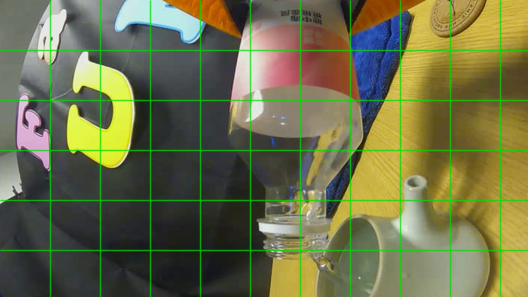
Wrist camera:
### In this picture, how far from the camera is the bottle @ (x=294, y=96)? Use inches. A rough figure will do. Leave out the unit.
3

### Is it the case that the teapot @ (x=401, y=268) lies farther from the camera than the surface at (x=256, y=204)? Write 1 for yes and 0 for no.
0

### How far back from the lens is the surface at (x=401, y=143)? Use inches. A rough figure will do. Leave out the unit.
8

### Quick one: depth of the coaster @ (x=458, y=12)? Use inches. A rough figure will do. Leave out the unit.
5

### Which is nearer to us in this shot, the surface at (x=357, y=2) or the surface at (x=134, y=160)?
surface at (x=357, y=2)

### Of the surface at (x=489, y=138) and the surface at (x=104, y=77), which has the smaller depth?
surface at (x=489, y=138)

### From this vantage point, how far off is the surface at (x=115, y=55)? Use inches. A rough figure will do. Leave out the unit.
20

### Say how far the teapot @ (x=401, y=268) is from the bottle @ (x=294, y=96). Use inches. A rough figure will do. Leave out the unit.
3

